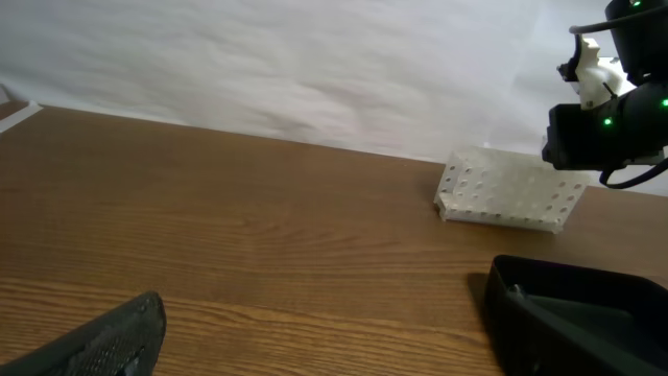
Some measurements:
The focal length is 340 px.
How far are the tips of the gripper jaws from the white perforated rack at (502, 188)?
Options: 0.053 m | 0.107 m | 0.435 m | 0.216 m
0.435 m
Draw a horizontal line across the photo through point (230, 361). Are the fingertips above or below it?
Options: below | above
above
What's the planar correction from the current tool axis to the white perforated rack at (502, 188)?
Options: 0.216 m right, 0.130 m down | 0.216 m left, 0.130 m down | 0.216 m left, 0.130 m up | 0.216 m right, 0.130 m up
0.216 m right, 0.130 m down
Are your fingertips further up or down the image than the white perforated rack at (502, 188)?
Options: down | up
down
